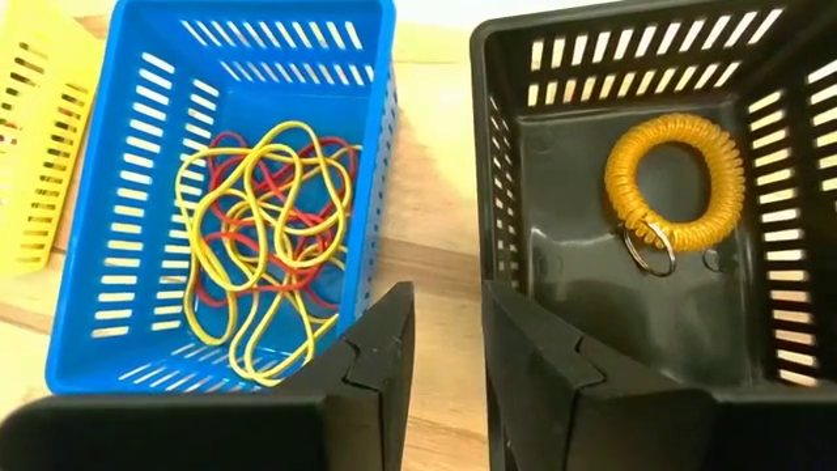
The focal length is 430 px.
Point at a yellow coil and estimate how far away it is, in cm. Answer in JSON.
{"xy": [672, 128], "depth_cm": 16.0}
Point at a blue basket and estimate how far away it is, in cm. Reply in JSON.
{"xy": [237, 66], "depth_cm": 19.2}
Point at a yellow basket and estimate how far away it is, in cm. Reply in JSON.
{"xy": [50, 51], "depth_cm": 19.8}
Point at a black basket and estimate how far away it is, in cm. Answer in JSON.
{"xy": [589, 69], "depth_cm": 15.1}
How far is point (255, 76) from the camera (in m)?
0.198
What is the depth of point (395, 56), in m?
0.198
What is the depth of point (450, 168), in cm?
18.8
